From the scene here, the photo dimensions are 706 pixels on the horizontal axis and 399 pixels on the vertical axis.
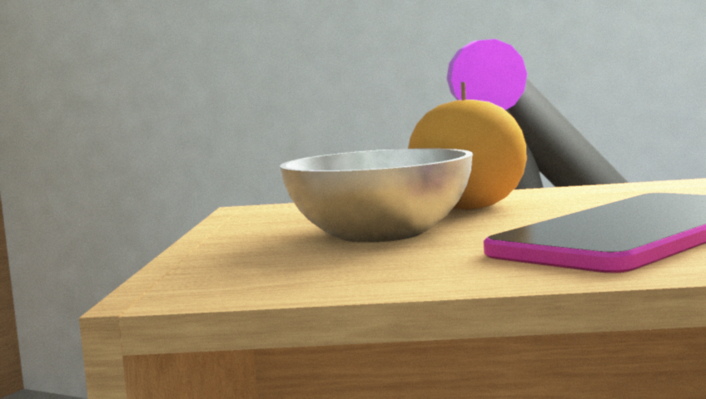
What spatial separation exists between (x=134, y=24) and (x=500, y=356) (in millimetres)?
3487

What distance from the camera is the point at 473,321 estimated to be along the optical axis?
13.13 inches

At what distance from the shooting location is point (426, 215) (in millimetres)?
438

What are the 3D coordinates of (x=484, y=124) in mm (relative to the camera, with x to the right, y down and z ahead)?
(70, -40, 500)

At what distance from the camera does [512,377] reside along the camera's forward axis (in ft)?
1.990

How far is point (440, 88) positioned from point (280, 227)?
2770 millimetres

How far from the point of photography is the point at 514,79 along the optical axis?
99.6cm

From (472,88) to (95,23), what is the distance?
3248 mm

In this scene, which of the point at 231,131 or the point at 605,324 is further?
the point at 231,131

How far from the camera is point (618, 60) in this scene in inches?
115.17

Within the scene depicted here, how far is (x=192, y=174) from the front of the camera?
3.821 meters

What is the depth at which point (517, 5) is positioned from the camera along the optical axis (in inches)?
120.27

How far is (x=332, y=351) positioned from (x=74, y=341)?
12.947 ft

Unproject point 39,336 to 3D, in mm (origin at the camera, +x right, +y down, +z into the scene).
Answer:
(-1466, 640, 4421)

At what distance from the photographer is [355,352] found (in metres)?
0.610

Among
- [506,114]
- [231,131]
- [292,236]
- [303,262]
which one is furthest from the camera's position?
[231,131]

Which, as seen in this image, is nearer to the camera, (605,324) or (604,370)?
(605,324)
